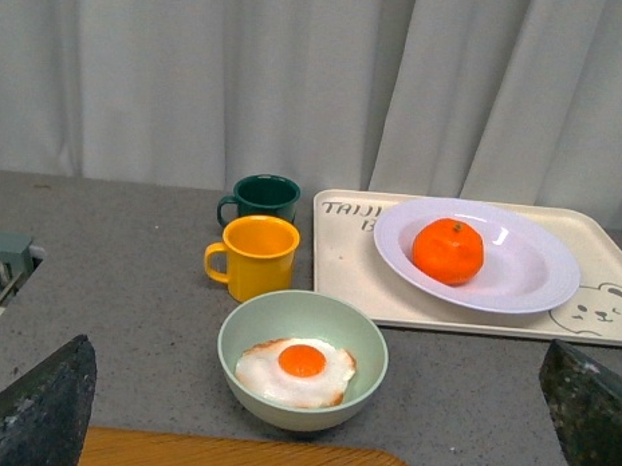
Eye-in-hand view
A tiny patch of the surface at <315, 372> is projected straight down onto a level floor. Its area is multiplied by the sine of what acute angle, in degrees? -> Approximately 83°.
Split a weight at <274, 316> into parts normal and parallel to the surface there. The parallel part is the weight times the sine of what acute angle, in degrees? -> Approximately 66°.
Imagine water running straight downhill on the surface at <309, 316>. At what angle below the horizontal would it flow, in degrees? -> Approximately 64°.
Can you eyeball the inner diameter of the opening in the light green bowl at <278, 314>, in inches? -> Approximately 5.1 in.
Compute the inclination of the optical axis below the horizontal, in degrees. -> Approximately 30°.
